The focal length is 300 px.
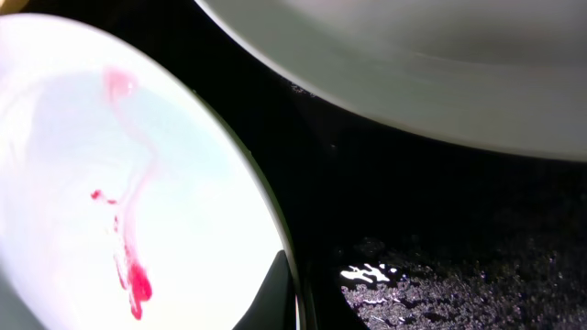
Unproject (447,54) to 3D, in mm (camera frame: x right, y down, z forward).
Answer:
(33, -23, 63)

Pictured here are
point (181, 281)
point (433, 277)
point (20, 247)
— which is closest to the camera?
point (433, 277)

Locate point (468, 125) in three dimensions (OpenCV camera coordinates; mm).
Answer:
(33, -7, 54)

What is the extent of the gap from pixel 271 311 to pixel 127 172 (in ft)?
0.256

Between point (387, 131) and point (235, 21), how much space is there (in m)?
0.046

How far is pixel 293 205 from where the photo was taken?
9.6 centimetres

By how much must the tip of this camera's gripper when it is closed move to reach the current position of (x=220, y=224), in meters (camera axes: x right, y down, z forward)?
(-0.023, -0.015, 0.004)

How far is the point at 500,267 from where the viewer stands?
0.260 ft

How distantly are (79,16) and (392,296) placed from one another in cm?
14.0

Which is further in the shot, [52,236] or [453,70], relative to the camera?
[52,236]

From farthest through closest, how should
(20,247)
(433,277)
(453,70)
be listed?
(20,247) → (433,277) → (453,70)

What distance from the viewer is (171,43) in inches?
3.69

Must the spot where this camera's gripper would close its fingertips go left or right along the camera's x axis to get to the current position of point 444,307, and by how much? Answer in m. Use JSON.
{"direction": "right", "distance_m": 0.047}

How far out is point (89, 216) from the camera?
120mm

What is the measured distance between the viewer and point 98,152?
11.1 centimetres

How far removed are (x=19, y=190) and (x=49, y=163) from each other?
27 mm

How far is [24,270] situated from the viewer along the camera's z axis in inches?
5.65

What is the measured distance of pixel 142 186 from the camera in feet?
0.352

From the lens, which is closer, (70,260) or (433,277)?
(433,277)

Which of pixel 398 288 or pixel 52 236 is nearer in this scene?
pixel 398 288

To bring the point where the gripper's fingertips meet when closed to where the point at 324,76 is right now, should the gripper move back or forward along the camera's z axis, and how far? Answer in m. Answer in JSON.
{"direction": "back", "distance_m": 0.032}

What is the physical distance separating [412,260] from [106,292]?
0.125 metres

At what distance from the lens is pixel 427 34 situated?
0.062 metres

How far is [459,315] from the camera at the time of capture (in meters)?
0.088

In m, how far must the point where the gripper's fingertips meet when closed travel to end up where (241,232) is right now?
0.020

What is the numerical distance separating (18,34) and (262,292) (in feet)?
0.412

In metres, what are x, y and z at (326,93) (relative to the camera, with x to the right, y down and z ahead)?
(0.007, -0.014, 0.060)
